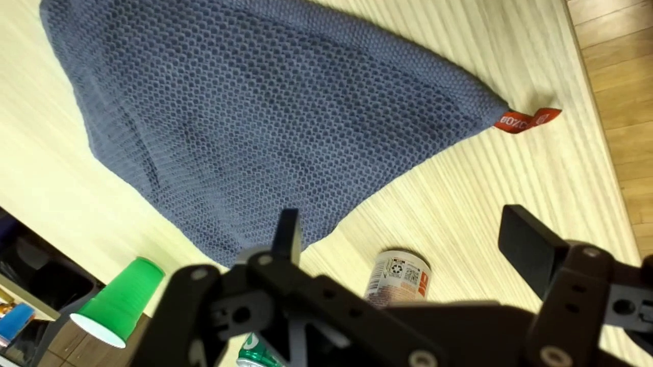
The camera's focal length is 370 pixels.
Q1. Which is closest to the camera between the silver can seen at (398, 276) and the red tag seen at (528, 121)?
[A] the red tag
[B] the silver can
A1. A

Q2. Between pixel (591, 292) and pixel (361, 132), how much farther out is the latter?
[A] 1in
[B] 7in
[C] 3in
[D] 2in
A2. B

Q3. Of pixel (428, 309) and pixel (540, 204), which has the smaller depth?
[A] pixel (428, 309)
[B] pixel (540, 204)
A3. A

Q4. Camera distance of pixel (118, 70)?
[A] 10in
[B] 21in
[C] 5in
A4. A

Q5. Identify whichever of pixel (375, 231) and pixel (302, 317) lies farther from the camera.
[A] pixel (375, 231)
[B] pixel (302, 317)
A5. A

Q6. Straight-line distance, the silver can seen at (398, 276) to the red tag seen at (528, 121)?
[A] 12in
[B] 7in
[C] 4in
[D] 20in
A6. B

